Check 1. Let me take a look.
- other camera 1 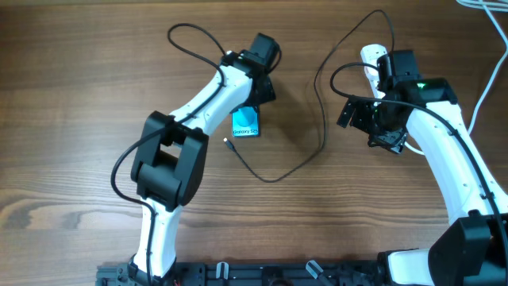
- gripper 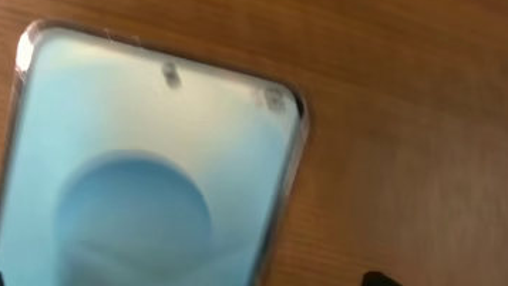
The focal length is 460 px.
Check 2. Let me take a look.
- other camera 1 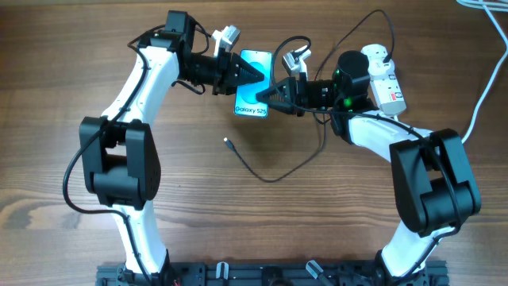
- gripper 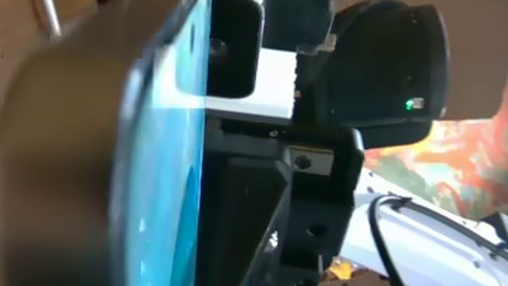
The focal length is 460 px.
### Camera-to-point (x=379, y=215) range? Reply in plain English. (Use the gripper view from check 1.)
Somewhere near 5.5 in.

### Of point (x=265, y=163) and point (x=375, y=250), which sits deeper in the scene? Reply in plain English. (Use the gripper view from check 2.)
Point (x=375, y=250) is the farther one.

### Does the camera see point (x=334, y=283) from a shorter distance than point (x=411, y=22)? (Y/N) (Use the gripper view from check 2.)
N

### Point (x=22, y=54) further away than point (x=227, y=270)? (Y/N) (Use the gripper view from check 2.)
Y

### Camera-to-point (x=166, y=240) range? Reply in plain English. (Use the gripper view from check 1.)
Around 5.0 in.

